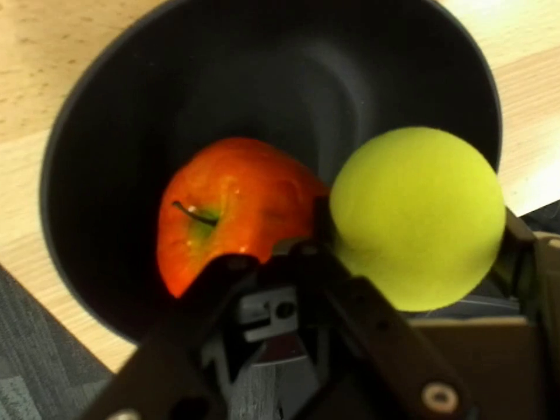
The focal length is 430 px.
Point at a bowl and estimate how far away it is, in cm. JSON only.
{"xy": [304, 74], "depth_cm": 18.8}
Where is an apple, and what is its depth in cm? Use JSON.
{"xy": [237, 205], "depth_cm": 15.0}
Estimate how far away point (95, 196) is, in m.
0.156
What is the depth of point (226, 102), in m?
0.184
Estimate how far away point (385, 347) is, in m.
0.077
